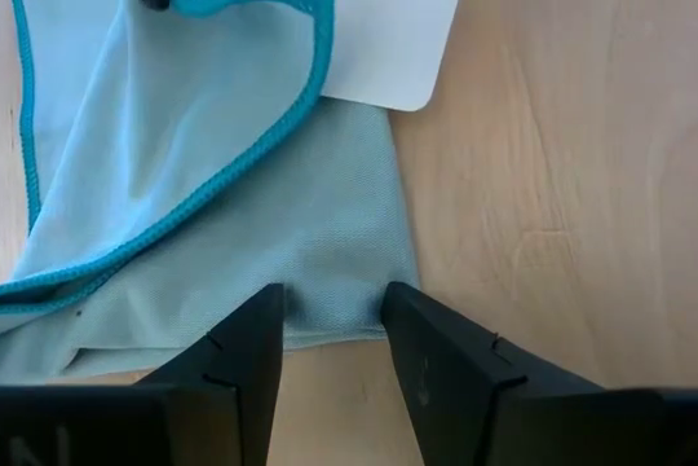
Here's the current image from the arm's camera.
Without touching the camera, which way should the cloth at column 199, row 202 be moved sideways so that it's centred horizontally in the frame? right
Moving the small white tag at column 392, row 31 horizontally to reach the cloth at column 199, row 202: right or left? left
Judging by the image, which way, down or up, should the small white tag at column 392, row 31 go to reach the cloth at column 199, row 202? down
